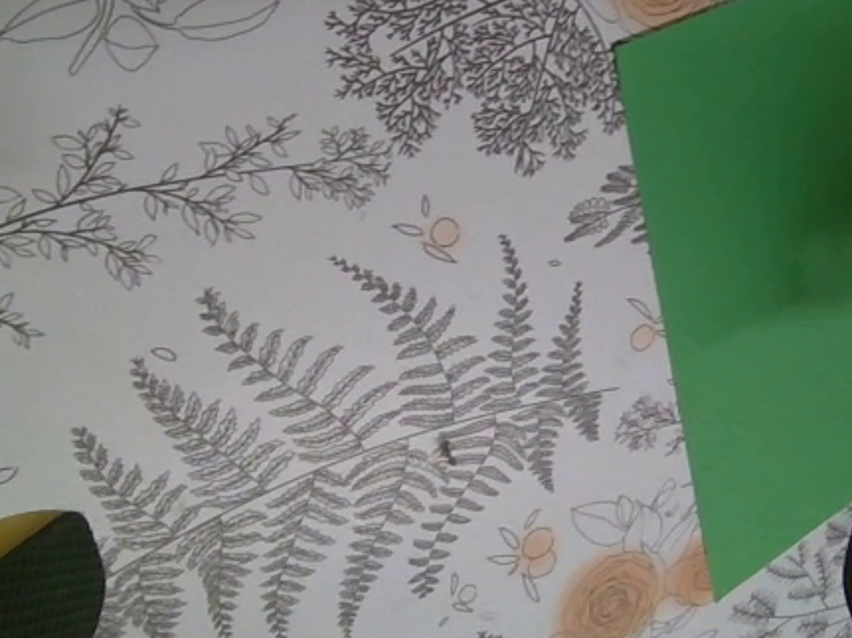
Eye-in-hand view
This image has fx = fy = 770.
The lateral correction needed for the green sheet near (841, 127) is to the right.
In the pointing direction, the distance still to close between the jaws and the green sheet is 16.5 centimeters.
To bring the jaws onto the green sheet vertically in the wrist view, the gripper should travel 0.5 centimeters up.
